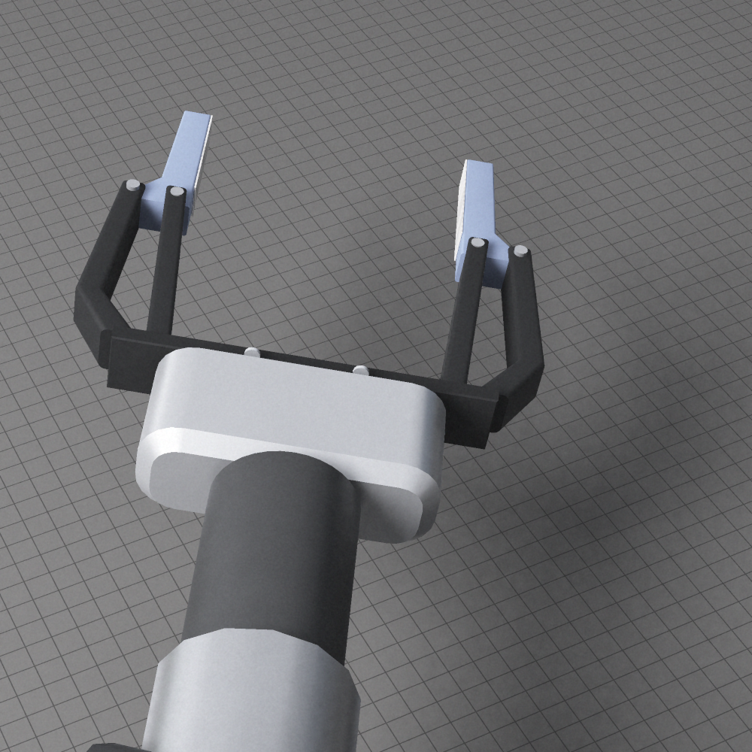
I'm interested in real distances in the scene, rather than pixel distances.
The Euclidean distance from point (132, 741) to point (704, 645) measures 0.194m.
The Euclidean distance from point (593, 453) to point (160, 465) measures 0.214m.
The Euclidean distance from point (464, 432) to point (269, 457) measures 0.083m.
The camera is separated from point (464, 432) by 0.618m.
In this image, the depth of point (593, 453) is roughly 0.730m.
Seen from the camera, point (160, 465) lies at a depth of 0.573m.
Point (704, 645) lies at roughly 0.662m from the camera.
